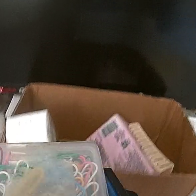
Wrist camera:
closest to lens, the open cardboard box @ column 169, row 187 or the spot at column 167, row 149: open cardboard box @ column 169, row 187
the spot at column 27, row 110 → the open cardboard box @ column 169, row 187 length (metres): 0.209
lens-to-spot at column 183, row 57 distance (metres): 0.298
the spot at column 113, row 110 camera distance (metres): 0.320
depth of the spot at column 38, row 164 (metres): 0.099
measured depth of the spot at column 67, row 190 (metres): 0.094
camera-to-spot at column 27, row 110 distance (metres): 0.275
